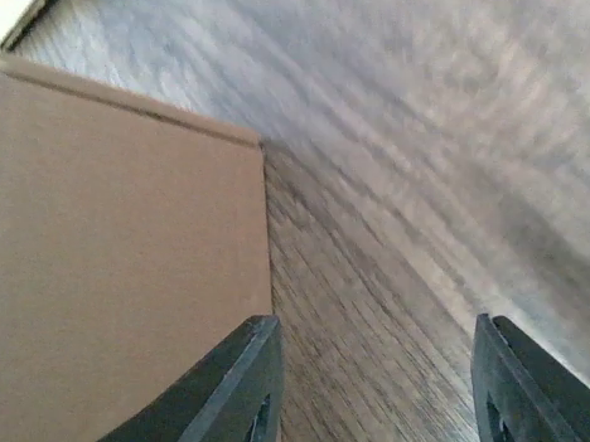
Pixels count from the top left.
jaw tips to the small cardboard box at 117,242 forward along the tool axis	4 cm
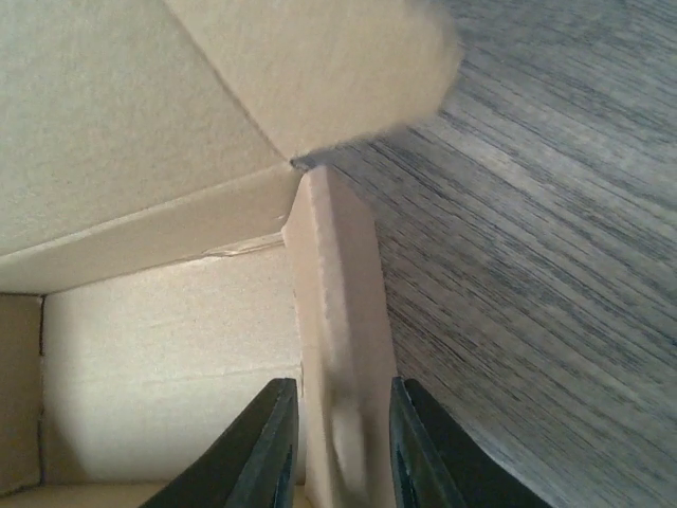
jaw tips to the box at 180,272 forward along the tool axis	8 cm
